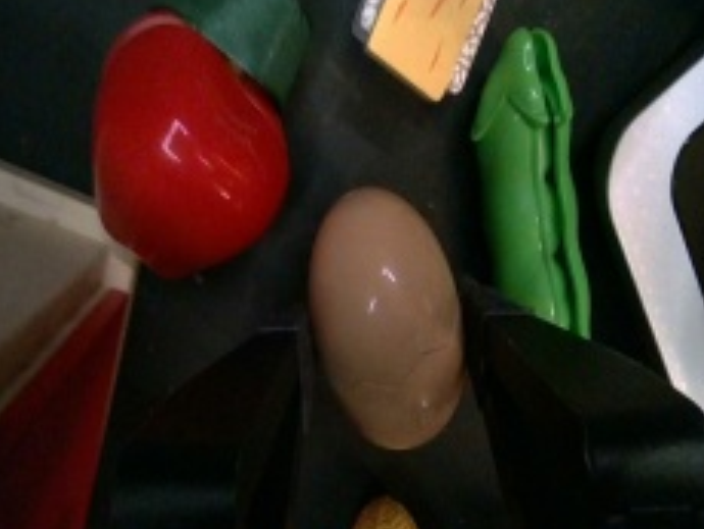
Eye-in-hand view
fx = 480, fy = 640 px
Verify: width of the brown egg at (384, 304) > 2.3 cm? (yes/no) yes
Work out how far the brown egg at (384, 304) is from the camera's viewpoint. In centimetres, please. around 12.2 cm
